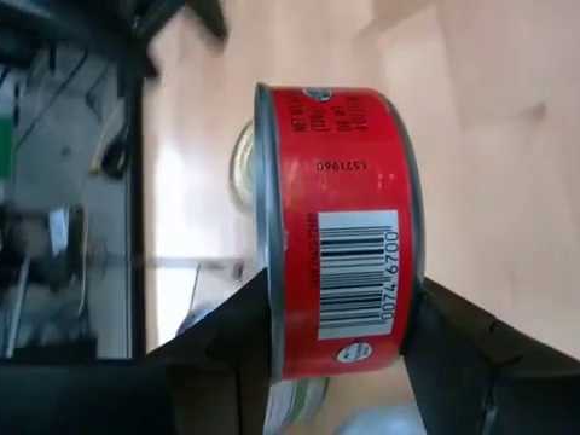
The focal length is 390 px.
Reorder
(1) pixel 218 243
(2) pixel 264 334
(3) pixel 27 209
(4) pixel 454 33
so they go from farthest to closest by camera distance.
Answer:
(3) pixel 27 209 → (1) pixel 218 243 → (4) pixel 454 33 → (2) pixel 264 334

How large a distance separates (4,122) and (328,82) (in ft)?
17.151

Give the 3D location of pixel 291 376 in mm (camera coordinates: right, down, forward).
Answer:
(0, 37, 91)

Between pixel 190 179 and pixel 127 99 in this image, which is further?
pixel 127 99

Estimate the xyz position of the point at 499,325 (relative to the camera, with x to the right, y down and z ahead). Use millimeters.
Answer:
(39, 20, 70)

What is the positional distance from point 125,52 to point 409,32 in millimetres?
220

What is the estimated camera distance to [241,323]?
72 millimetres

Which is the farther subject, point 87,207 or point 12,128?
point 12,128

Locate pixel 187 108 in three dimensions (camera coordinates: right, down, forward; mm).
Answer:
(-128, -138, 498)

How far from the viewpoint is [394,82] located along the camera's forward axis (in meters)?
0.291

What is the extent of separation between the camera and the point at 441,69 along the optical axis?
26.6 cm

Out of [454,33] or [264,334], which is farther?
[454,33]

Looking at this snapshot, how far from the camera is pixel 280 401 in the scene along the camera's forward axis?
0.214m

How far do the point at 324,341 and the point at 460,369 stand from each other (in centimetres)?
2.8

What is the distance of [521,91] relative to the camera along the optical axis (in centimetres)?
22.9

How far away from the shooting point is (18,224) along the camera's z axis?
12.716ft

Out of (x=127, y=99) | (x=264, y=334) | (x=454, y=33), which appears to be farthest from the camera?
(x=127, y=99)

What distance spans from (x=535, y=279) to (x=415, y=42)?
0.601ft

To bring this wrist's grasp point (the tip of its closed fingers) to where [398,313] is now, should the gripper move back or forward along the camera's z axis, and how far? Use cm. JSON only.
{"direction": "back", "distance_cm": 2.5}

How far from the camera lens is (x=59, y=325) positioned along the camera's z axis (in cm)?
316.2

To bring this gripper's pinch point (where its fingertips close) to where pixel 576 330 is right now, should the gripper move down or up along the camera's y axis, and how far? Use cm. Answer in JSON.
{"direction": "down", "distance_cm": 3.9}

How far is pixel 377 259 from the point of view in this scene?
0.080 meters

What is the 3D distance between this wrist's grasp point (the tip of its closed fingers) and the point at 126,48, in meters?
0.117

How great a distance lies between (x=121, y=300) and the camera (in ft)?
1.728

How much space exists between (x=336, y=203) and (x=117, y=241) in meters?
0.535

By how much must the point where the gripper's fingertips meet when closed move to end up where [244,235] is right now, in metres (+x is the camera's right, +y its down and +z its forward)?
(-0.059, -0.003, 0.285)

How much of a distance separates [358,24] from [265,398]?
1.043 feet
